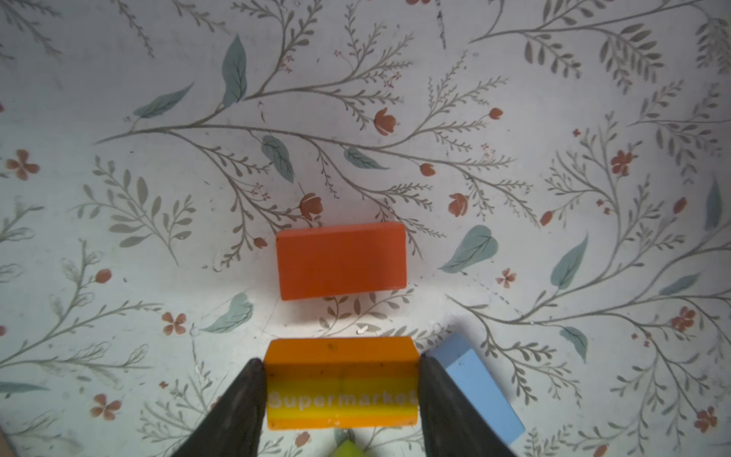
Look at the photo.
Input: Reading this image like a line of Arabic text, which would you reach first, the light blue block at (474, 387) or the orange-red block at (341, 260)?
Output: the light blue block
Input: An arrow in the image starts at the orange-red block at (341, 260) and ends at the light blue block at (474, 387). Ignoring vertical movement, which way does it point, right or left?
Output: right
